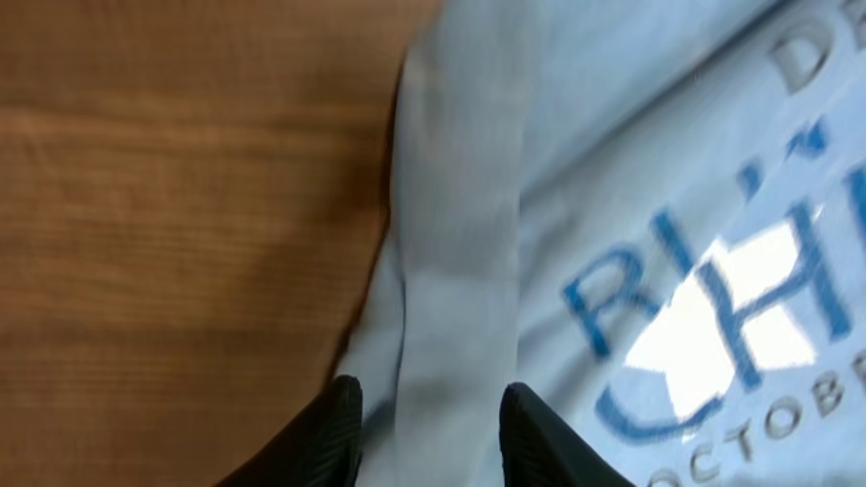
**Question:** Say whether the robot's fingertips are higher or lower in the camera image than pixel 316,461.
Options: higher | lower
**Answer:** higher

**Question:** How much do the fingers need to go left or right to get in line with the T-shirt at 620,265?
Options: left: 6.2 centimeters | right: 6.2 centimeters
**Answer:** right: 6.2 centimeters

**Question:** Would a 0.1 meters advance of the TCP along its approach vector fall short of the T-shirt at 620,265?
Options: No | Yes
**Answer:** No

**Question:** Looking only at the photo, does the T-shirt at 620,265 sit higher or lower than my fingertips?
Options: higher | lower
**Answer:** higher

